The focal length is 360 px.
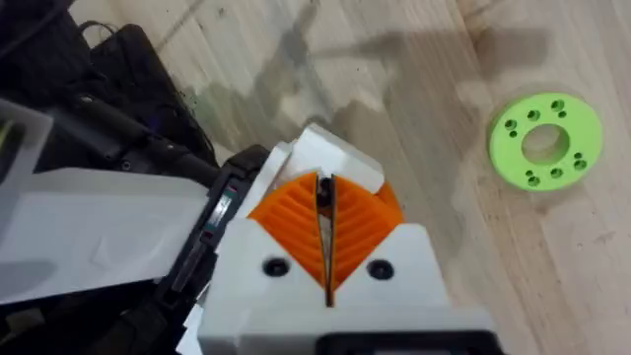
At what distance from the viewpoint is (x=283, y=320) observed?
0.307 feet

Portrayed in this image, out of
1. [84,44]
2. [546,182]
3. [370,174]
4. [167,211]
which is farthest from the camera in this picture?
[84,44]

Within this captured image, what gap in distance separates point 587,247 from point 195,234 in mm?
357

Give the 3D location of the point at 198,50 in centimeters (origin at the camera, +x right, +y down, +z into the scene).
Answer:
(-12.2, -12.2, 36.2)

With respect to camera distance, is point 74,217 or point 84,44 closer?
point 74,217

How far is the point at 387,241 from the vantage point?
0.13m

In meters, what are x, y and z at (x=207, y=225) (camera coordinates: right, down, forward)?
(-0.062, 0.029, 0.198)

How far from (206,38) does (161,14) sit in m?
0.05

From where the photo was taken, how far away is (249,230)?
0.436ft

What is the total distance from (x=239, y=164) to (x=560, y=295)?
35.5 centimetres

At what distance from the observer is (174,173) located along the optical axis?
0.21m

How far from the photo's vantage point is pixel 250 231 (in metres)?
0.13

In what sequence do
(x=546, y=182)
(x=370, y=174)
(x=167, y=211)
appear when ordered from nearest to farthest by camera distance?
(x=167, y=211), (x=370, y=174), (x=546, y=182)

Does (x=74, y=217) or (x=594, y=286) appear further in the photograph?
(x=594, y=286)

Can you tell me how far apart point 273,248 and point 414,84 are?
25.6 centimetres

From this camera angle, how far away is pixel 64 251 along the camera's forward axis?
150 mm

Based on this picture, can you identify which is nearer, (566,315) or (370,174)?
(370,174)

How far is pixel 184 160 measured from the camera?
0.714 feet

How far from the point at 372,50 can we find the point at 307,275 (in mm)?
266

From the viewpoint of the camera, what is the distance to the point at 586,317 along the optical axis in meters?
0.36

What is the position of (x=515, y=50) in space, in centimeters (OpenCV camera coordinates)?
(16.7, -10.4, 30.8)

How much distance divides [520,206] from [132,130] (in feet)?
1.10

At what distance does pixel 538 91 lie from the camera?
313 millimetres
